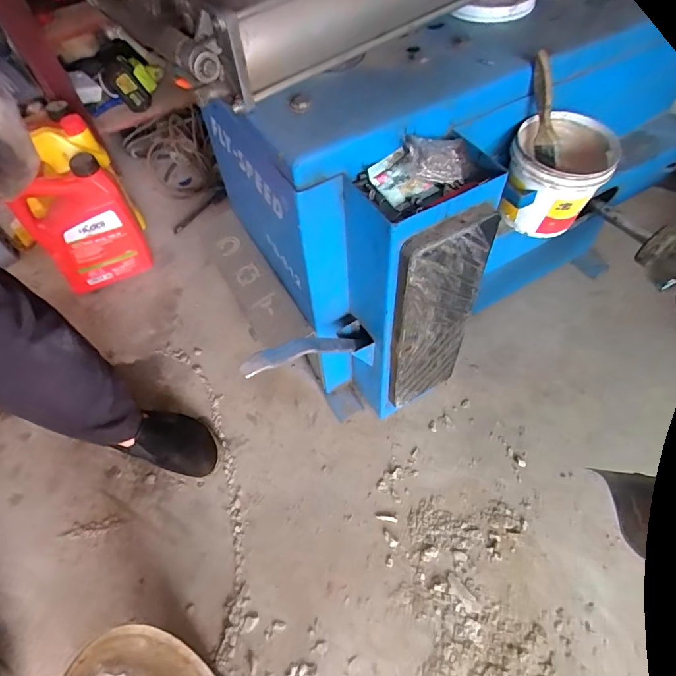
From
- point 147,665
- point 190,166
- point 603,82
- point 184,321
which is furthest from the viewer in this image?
point 190,166

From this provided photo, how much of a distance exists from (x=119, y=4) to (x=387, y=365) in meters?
0.524

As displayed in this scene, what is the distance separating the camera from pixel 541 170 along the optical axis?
53.2 centimetres

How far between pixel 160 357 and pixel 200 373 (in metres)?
0.105

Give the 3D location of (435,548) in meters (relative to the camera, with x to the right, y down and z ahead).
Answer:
(0.159, 0.342, 0.716)

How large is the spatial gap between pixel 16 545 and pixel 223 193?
90.2 cm

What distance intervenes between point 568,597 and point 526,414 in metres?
0.302

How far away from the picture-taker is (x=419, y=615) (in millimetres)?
670

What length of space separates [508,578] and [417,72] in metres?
0.737

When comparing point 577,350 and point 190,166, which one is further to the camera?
point 190,166

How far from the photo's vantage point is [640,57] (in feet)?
1.876

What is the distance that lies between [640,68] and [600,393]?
1.797ft

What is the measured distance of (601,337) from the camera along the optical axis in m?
0.913

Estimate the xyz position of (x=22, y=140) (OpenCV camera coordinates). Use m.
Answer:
(-0.287, -0.179, 0.401)

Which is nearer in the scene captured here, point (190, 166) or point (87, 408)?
point (87, 408)

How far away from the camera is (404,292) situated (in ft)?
1.665

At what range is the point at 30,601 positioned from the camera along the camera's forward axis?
2.339 feet

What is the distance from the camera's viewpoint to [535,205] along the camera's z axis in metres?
0.576

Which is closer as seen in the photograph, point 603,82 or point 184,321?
point 603,82

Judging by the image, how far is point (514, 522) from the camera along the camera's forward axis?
2.407 feet

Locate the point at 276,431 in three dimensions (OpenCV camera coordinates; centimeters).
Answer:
(-11.8, 17.9, 84.2)

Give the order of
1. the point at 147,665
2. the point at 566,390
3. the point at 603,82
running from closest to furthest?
the point at 147,665 < the point at 603,82 < the point at 566,390

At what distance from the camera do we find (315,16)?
16.03 inches
